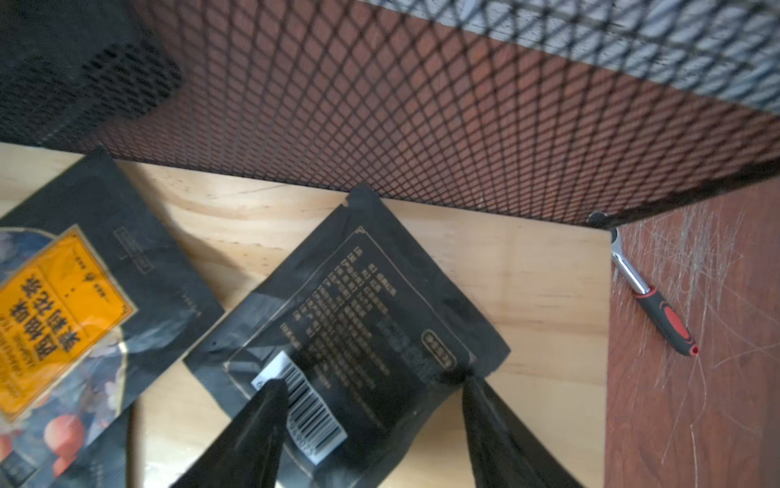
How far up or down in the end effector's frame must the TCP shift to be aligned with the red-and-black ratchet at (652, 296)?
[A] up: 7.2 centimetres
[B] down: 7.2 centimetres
B

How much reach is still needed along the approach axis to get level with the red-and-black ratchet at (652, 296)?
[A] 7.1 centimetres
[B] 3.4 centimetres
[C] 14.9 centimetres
C

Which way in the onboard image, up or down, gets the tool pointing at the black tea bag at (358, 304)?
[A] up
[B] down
A

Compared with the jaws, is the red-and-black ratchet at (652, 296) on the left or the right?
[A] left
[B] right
B

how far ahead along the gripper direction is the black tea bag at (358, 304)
1.4 centimetres

